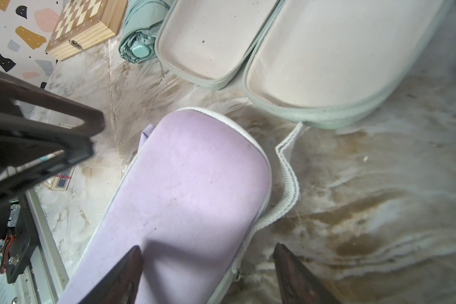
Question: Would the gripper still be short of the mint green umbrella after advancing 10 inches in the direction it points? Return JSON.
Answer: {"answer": false}

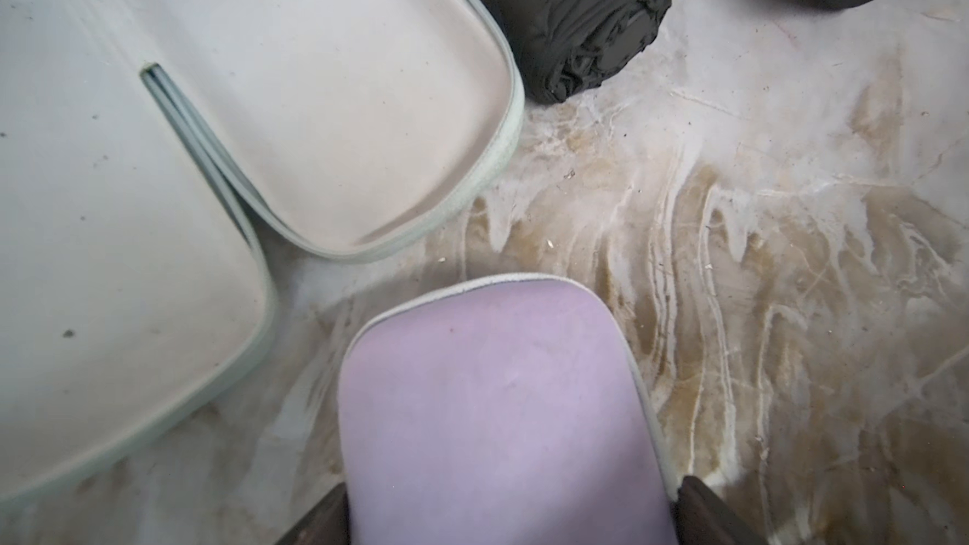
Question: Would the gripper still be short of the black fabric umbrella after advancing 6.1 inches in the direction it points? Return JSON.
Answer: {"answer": false}

